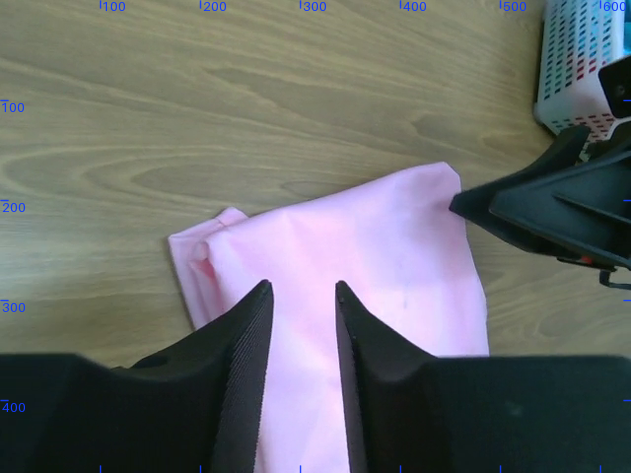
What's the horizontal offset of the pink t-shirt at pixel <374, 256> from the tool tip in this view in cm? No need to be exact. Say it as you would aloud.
right by five centimetres
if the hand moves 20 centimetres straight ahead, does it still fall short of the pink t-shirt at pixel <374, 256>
no
